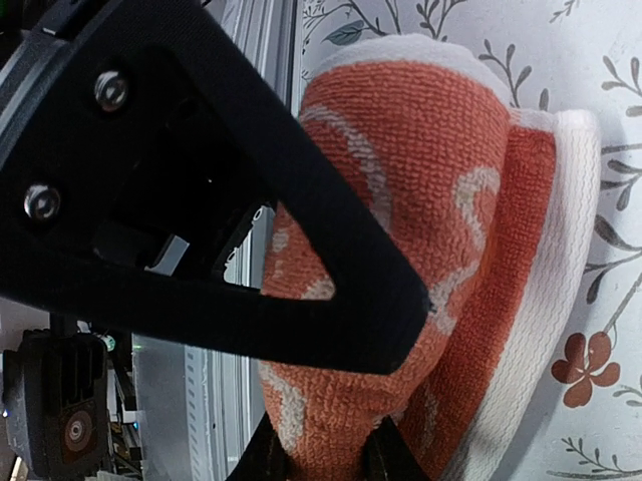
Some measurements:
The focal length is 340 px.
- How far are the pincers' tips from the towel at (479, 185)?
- 7.6 centimetres
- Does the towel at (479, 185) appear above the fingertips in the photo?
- yes
